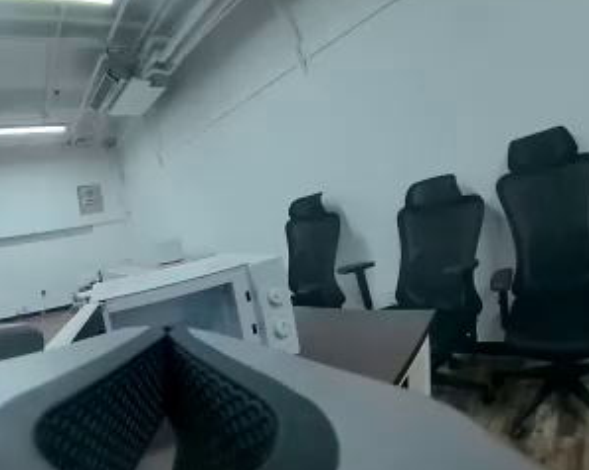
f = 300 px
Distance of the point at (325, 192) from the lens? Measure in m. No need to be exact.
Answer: Around 2.36 metres.
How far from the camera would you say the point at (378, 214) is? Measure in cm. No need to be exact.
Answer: Around 213 centimetres.
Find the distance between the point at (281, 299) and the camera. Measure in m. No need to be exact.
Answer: Around 0.71 metres.
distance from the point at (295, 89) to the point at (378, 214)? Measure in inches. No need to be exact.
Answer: Around 46 inches.
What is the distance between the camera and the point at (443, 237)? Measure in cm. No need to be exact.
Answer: Around 175 centimetres.
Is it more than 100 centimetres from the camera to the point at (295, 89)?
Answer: Yes.
